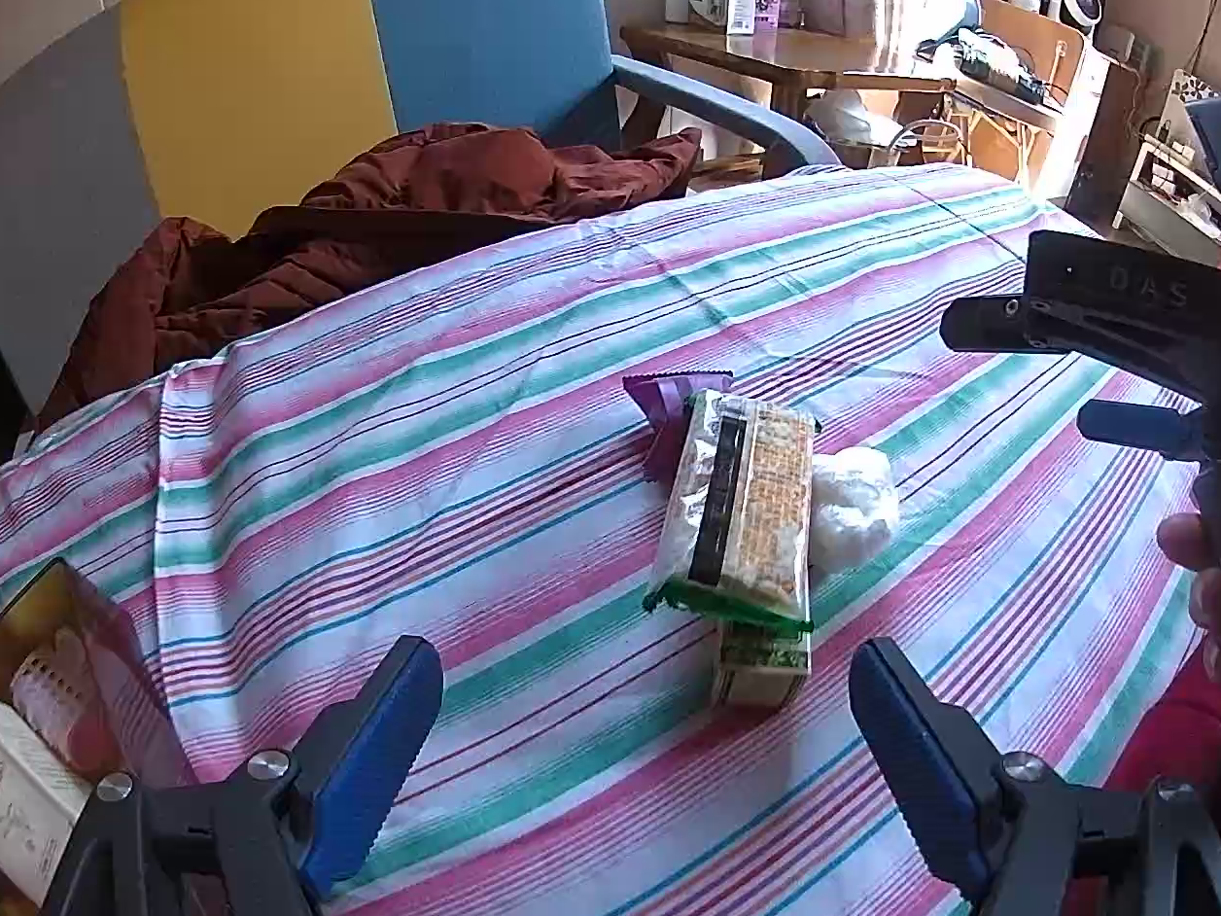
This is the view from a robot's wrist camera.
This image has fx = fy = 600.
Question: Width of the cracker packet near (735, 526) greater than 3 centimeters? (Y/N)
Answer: Y.

